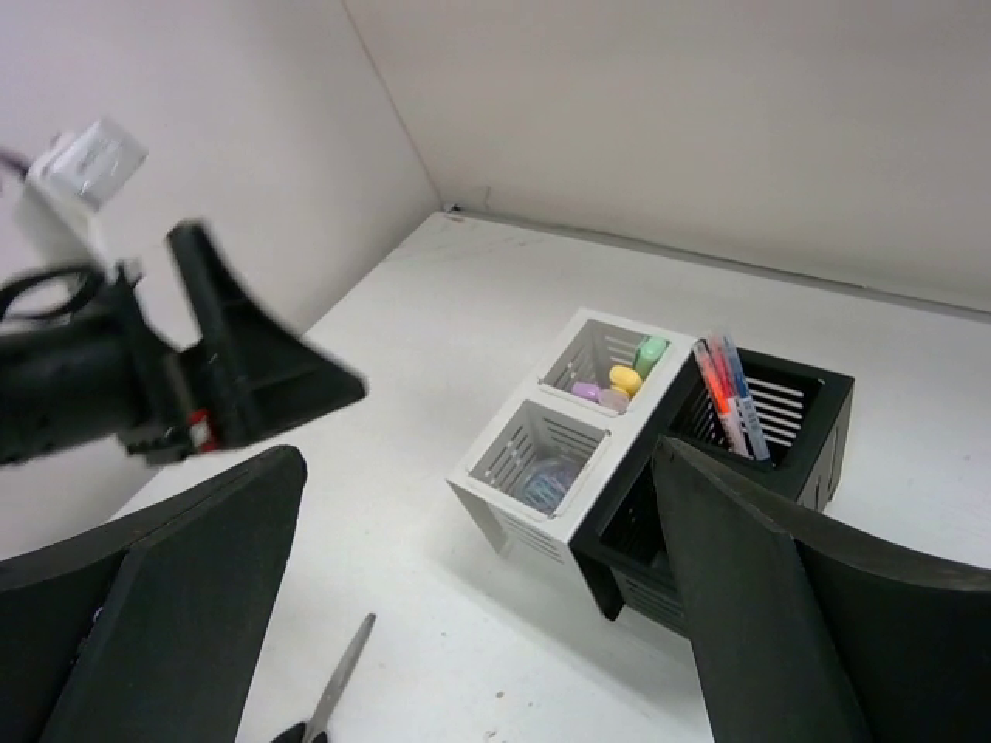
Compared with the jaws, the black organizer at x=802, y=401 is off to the right.
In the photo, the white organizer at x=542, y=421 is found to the right of the gripper.
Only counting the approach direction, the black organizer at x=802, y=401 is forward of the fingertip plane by 0.174 meters.
